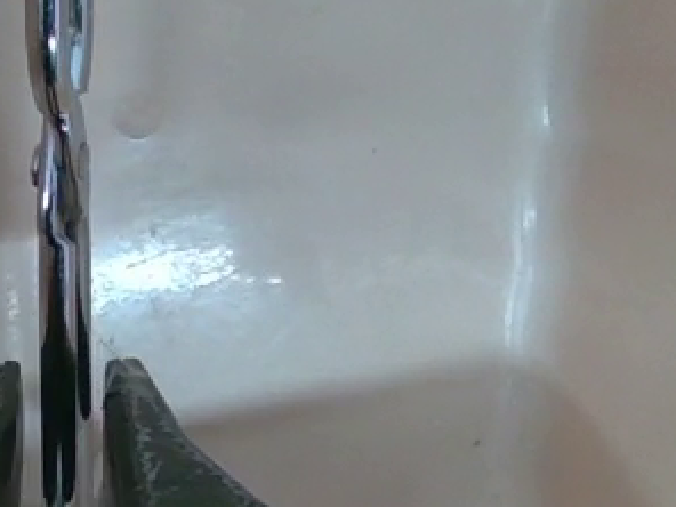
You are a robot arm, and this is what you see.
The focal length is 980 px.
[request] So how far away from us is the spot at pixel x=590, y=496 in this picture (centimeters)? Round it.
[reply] 22 centimeters
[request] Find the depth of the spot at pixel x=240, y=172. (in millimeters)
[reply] 178 millimeters
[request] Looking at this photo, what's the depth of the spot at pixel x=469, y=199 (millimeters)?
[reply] 199 millimeters
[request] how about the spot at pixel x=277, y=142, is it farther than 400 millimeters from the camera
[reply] Nope
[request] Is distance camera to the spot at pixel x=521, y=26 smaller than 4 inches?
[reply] Nope
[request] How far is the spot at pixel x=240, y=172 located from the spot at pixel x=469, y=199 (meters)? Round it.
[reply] 0.05 meters
